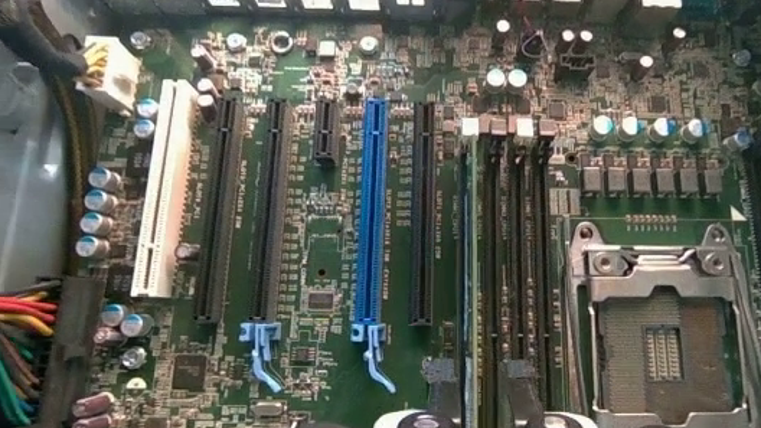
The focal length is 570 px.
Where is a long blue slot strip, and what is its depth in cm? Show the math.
Pixel: (369, 332)
Edges: (367, 100), (372, 378)
Size in the image = sqrt((372 - 367)**2 + (378 - 100)**2) = 278 px
Physical size ~ 10.9 cm
Distance = focal length * physical size / size in the image = 570 * 10.9 / 278 = 22.3 cm
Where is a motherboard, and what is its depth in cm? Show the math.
Pixel: (375, 206)
Edges: (86, 251), (759, 247)
Size in the image = sqrt((759 - 86)**2 + (251 - 247)**2) = 673 px
Physical size ~ 27.3 cm
Distance = focal length * physical size / size in the image = 570 * 27.3 / 673 = 23.1 cm
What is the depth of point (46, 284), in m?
0.196
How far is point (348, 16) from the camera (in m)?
0.258
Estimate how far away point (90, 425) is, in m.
0.201
